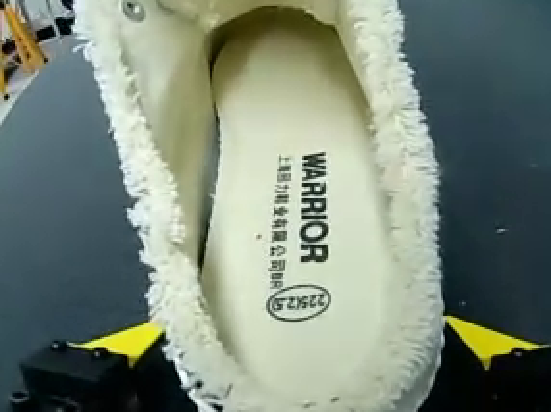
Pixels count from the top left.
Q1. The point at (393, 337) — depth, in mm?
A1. 71 millimeters.

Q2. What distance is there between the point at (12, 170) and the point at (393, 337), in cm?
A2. 25.2 centimeters.

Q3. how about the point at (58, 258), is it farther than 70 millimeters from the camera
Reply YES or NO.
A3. YES.

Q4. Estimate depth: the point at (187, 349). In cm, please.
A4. 7.5 centimeters.

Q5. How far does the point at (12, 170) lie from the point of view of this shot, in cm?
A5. 22.5 centimeters.

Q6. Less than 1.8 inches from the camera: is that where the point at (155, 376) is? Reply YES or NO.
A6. NO.

